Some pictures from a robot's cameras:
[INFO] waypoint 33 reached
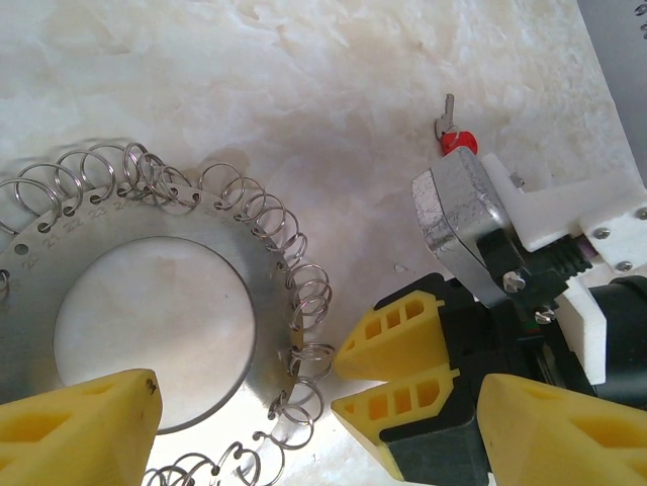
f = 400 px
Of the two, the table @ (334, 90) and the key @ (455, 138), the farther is the key.
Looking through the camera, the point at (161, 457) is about 16.8 centimetres away.
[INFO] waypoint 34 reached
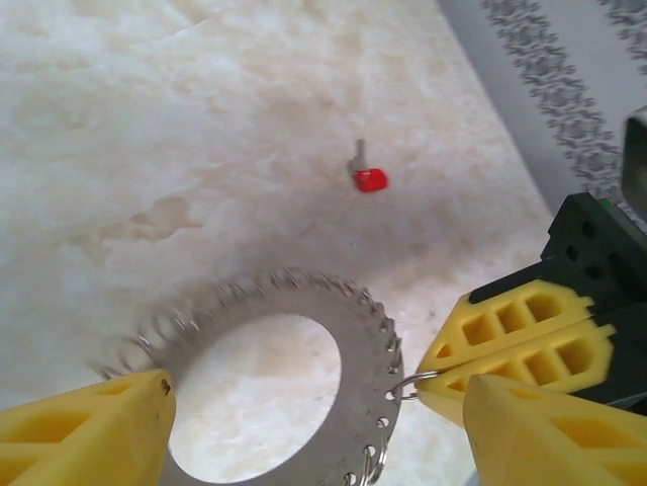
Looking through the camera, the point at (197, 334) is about 24.2 centimetres away.
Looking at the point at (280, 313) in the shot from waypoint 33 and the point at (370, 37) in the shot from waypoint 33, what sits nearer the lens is the point at (280, 313) in the shot from waypoint 33.
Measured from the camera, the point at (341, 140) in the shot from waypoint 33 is 26.0 centimetres away.
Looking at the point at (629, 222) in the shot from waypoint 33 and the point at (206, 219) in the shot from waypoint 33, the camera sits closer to the point at (629, 222) in the shot from waypoint 33.
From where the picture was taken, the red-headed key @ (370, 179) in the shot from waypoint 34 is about 38.2 centimetres away.
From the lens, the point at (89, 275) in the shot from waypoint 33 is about 16.8 centimetres away.
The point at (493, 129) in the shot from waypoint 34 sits 61.4 centimetres from the camera.
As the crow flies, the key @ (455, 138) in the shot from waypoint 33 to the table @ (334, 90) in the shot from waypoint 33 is 11.3 centimetres.
